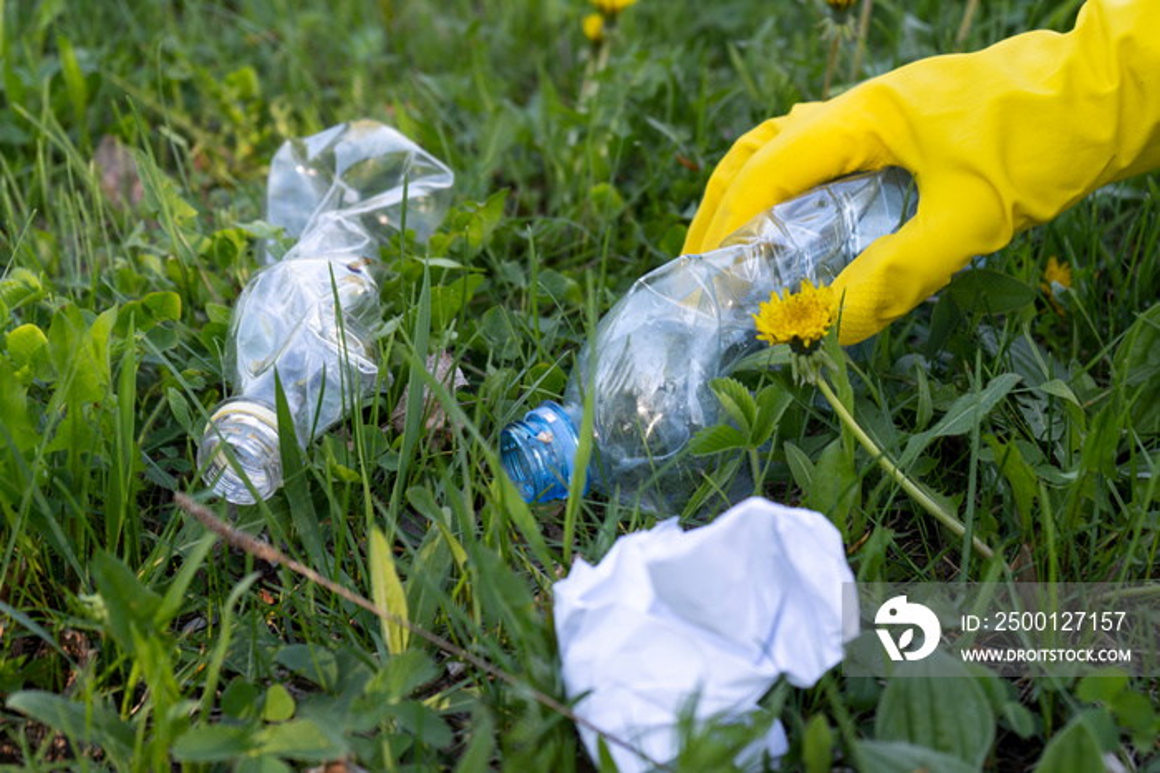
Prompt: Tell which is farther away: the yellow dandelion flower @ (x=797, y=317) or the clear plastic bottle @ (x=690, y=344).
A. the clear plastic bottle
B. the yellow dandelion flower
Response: A

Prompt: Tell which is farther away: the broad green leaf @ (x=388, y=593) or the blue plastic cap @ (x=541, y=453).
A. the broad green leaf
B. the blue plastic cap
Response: B

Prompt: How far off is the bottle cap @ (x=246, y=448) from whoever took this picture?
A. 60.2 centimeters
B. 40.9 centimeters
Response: B

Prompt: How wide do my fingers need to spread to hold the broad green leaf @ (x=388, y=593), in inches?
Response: 0.4 inches

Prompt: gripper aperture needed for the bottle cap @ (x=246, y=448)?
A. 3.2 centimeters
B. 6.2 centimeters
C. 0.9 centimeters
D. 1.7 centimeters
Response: A

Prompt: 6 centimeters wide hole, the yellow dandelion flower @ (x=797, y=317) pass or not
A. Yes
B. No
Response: A

